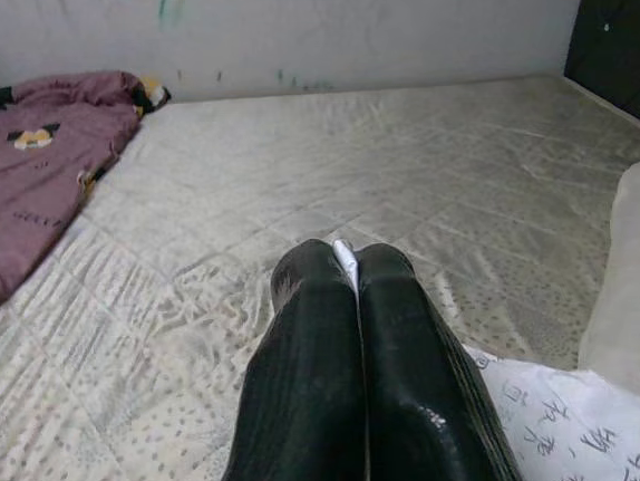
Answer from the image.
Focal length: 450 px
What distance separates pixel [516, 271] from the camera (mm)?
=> Around 653 millimeters
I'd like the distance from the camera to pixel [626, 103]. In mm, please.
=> Around 1073 millimeters
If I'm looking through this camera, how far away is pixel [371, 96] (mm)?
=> Around 1271 millimeters
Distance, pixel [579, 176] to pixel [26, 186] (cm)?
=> Around 108.6 centimeters
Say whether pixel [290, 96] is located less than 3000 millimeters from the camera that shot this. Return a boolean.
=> True
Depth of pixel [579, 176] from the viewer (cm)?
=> Around 85.6 centimeters
